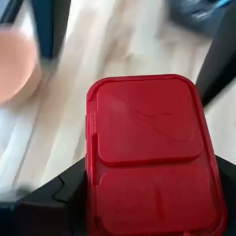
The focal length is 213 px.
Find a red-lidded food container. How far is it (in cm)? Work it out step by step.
Pixel: (152, 151)
Edge pixels: (86, 155), (214, 155)
Apparent span = 214 - 86 = 128 px
Actual span ≈ 4.6 cm
Distance = focal length · actual span / apparent span = 213 · 4.6 / 128 = 7.7 cm
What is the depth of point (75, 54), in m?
0.437
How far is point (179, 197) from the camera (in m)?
0.068
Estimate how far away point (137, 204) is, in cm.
6.7
